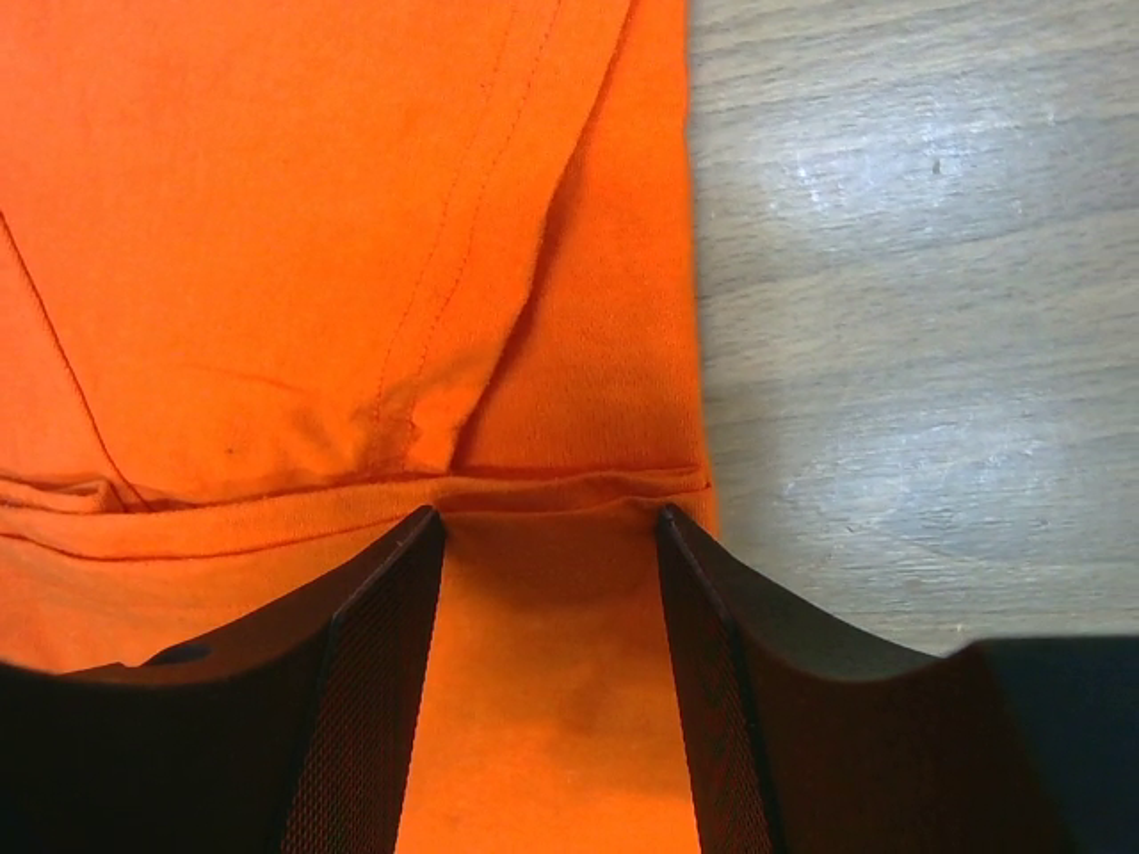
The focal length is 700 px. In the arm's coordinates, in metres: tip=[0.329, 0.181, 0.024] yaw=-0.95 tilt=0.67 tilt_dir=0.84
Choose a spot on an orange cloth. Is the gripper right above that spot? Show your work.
Orange cloth: pixel (346, 262)
Spot straight below the gripper: (545, 523)
Error right in the picture ≈ -0.041 m
Error up in the picture ≈ 0.055 m
Picture right, in the arm's axes = (cos(yaw), sin(yaw)) = (cos(-0.95), sin(-0.95)) = (0.582, -0.813)
Picture up, in the arm's axes = (-sin(yaw), cos(yaw)) = (0.813, 0.582)
Move = error right × picture right + error up × picture up = -0.041 × (0.582, -0.813) + 0.055 × (0.813, 0.582) = (0.021, 0.065) m
New position = tip + move = (0.329, 0.181) + (0.021, 0.065) = (0.350, 0.246) m
Distance to move = √(0.021² + 0.065²) = 0.068 m
Lined up (within 0.02 m)? 0.068 ≥ 0.02, so no
